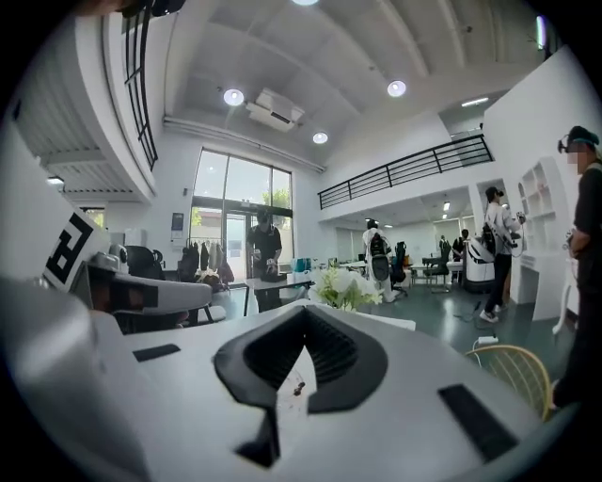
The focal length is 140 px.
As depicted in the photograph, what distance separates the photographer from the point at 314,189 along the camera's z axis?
6.04 m

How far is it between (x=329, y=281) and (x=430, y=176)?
4.36 meters

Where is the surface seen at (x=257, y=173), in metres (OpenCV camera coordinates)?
(-1.674, -2.309, 4.713)

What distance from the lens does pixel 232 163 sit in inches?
163.03

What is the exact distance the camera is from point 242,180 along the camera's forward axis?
4.33 meters

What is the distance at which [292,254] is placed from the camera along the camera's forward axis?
17.459 feet

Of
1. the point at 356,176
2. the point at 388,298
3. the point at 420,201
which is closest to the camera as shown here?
the point at 388,298

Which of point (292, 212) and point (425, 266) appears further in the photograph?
point (292, 212)

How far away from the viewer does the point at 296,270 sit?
3.99 metres

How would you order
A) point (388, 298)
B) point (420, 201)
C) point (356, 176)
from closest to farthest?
1. point (388, 298)
2. point (420, 201)
3. point (356, 176)

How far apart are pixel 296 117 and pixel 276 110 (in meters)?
0.90

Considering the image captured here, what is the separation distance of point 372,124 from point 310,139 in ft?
8.32

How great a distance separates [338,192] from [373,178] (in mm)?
1517

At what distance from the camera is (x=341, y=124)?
4.59 meters

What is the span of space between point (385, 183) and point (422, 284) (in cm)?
308.5

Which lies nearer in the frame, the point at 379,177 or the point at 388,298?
the point at 388,298

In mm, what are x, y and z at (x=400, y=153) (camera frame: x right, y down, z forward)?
(2877, -2527, 3432)

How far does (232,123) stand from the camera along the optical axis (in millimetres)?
3731

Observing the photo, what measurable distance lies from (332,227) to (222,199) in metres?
4.66

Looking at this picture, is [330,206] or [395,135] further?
[330,206]

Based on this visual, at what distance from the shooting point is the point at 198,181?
3.44m

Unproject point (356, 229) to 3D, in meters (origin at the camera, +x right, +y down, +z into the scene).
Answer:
(2.818, -0.491, 7.482)

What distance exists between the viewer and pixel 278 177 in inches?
209.35
